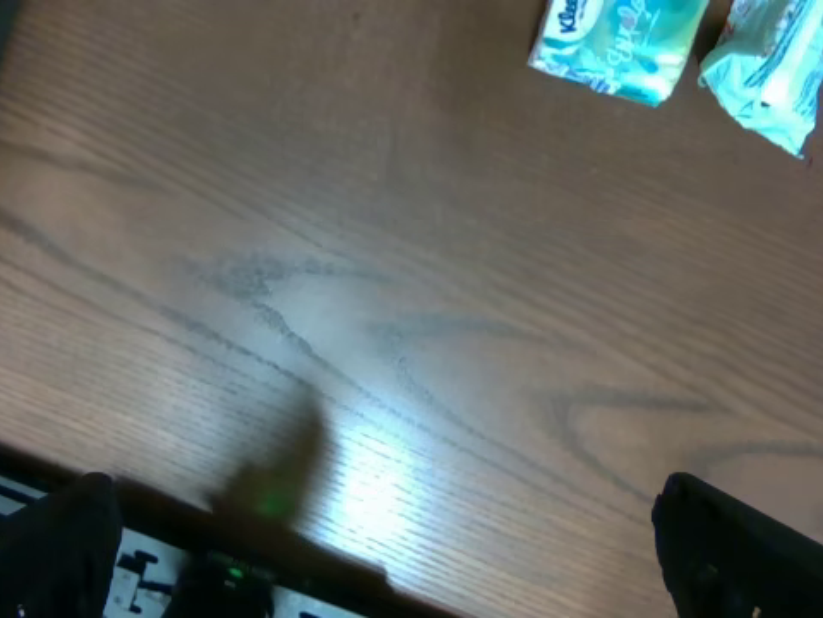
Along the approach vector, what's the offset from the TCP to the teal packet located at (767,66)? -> Roughly 21.2 centimetres
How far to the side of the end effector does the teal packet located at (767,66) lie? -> Right by 18.2 centimetres
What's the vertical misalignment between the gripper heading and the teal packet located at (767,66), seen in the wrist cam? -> Up by 6.1 centimetres
